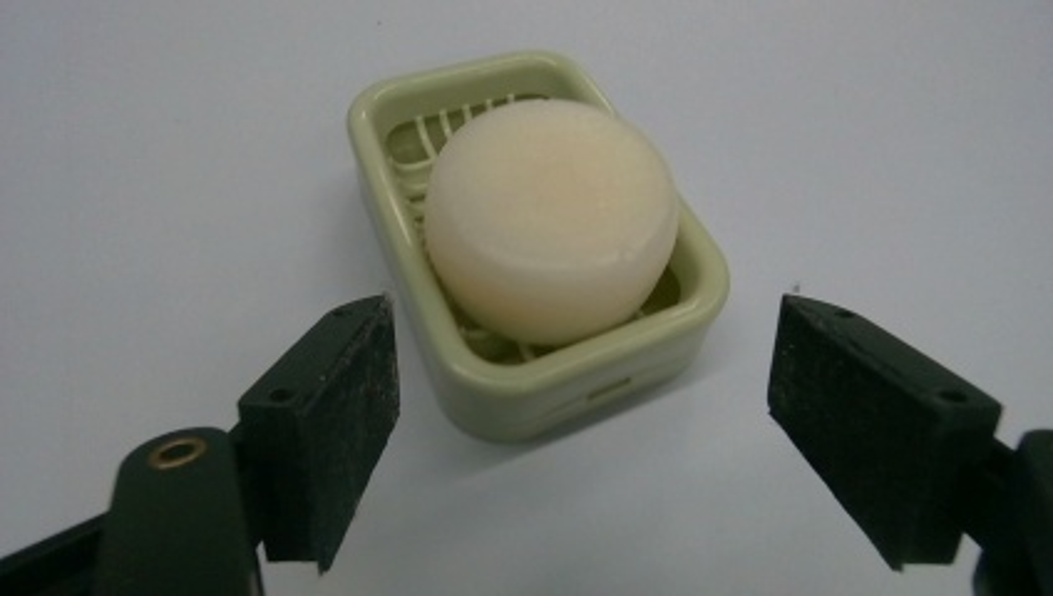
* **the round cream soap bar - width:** 6.5 centimetres
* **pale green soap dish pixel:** <694, 319>
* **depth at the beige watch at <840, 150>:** Not visible
